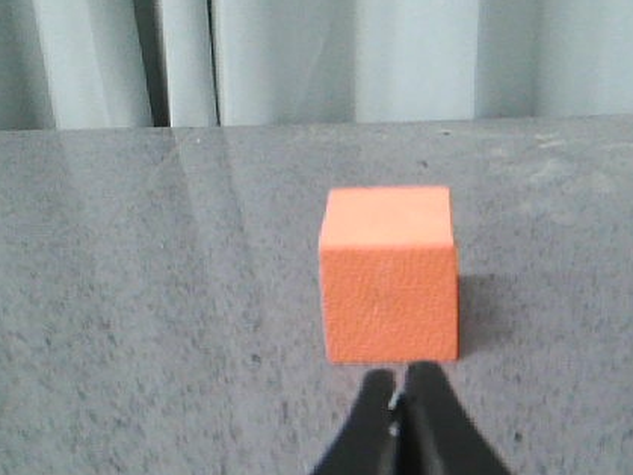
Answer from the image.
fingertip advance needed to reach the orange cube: 7.5 in
